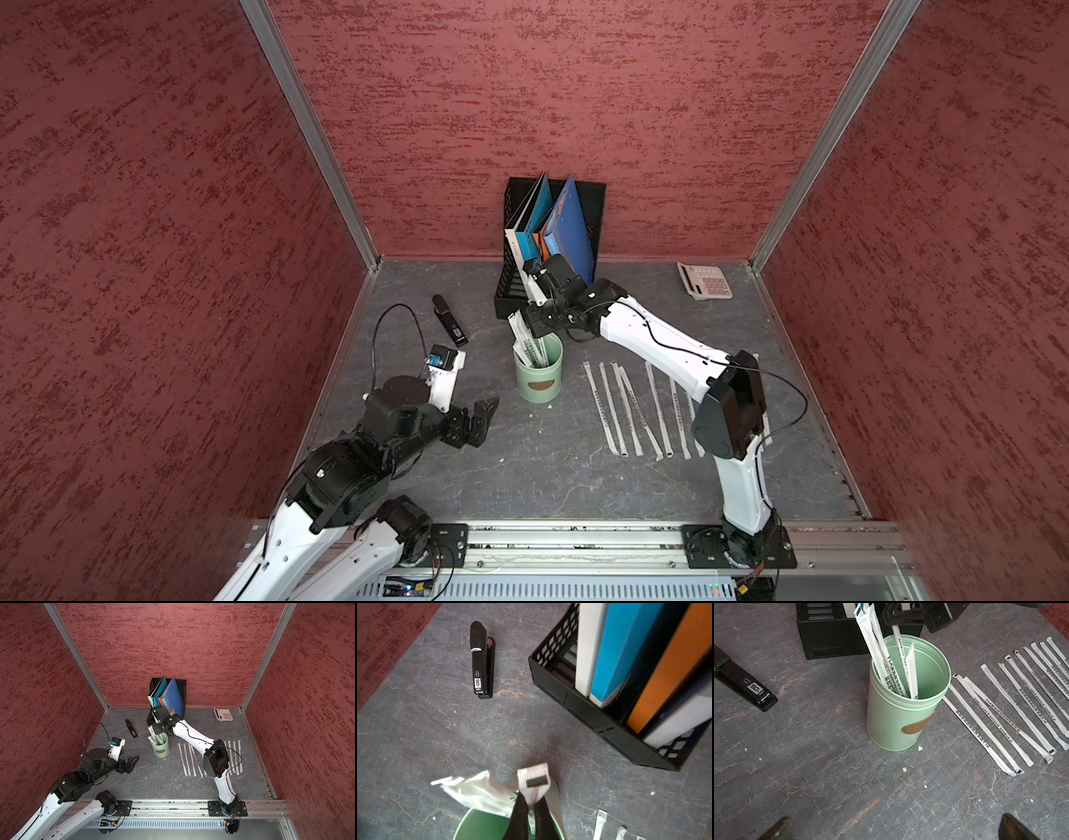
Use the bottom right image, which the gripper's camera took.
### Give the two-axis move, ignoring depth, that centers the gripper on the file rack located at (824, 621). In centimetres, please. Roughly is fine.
13 centimeters to the left, 5 centimeters up

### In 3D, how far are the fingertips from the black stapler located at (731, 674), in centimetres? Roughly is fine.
38 centimeters

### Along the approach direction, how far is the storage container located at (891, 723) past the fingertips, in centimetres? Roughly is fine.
19 centimeters

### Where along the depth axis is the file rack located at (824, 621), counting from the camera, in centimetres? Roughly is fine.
38 centimeters

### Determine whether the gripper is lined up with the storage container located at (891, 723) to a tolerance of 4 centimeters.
Nope

